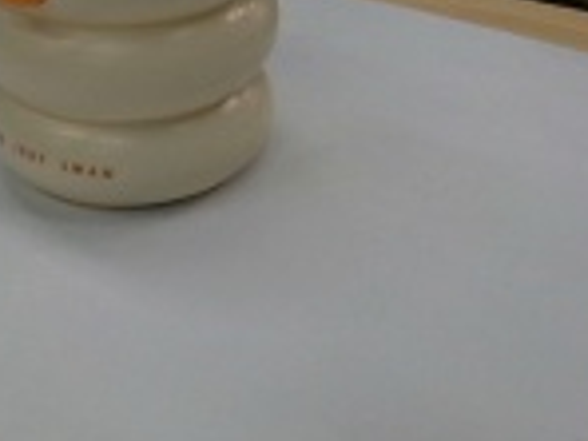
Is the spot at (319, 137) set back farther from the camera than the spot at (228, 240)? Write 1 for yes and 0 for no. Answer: 1
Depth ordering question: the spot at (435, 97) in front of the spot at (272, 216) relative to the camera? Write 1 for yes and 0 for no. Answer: 0
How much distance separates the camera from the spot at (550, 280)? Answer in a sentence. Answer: The camera sees the spot at (550, 280) at a depth of 278 millimeters.
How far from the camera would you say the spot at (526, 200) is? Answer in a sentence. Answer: Along the camera's viewing axis, the spot at (526, 200) is 312 millimeters out.
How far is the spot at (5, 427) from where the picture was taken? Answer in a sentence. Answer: Seen from the camera, the spot at (5, 427) lies at a depth of 210 millimeters.
